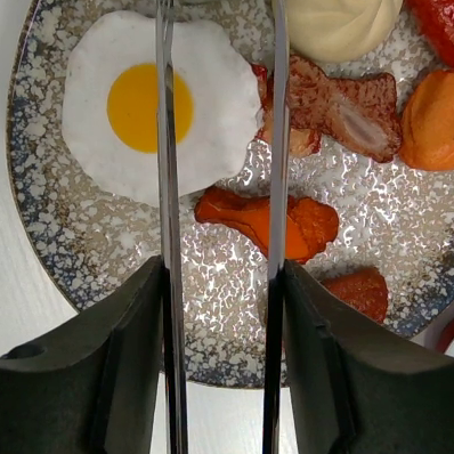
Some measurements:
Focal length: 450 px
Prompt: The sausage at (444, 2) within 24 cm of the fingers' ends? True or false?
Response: true

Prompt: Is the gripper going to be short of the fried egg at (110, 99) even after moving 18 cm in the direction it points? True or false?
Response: false

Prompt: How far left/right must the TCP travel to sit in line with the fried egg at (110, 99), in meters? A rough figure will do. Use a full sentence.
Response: Measured sideways from the fingers, the position of the fried egg at (110, 99) is 0.05 m to the left.

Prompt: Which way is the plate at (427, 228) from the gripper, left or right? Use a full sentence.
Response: From the hand's current position, the plate at (427, 228) is to the right.

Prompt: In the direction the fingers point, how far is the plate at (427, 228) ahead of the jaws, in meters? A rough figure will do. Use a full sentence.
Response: Measured along the approach axis, the fingertips are short of the plate at (427, 228) by 0.08 m.

